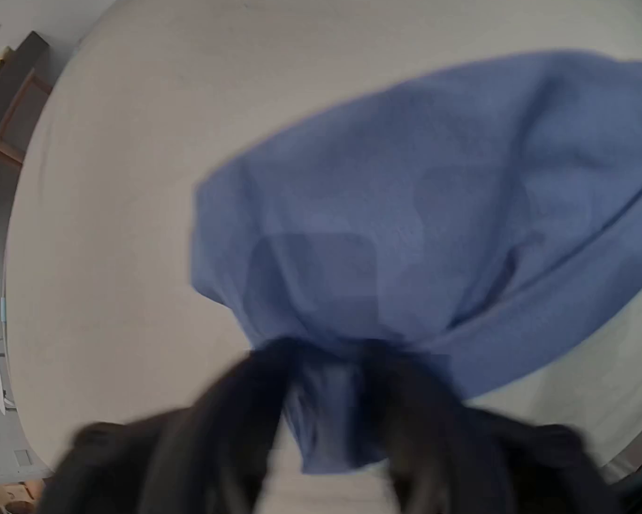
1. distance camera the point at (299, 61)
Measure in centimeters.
Approx. 15.5 centimeters.
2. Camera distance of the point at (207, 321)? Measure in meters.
Approx. 0.140 meters.
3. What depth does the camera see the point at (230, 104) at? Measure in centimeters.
Approx. 16.3 centimeters.
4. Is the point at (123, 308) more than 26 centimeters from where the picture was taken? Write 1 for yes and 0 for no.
0
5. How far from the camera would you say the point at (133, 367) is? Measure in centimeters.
Approx. 14.8 centimeters.
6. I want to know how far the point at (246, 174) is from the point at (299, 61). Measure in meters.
Approx. 0.097 meters.
